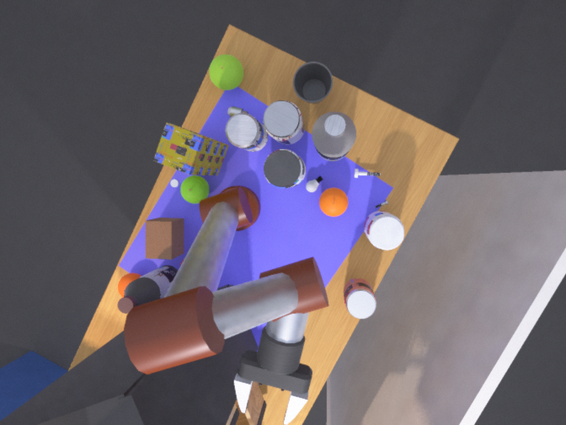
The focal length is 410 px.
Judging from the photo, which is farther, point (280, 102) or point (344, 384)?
point (344, 384)

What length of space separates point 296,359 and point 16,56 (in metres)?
2.055

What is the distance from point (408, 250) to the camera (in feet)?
4.918

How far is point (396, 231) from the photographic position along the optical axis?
78.8 cm

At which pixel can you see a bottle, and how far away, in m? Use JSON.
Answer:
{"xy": [147, 287], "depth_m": 0.806}

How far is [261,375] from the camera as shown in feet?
2.005

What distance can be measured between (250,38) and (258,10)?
1.031 m

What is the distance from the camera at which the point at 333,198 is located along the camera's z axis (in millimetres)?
846

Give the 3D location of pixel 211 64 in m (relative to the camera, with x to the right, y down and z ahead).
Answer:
(-0.146, -0.303, 0.852)

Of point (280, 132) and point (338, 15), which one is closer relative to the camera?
point (280, 132)

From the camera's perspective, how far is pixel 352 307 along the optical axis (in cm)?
81.9

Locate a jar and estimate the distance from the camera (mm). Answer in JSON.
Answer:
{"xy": [284, 169], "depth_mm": 770}

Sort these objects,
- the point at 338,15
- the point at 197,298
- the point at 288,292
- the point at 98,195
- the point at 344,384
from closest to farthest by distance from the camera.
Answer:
the point at 197,298, the point at 288,292, the point at 344,384, the point at 338,15, the point at 98,195

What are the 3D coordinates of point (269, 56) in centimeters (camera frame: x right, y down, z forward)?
(-2.9, -33.5, 89.3)

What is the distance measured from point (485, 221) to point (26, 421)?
3.118 feet

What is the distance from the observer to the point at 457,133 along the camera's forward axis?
1.745 m

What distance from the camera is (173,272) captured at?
3.044ft

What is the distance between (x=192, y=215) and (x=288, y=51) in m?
1.132

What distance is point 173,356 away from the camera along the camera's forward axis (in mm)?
424
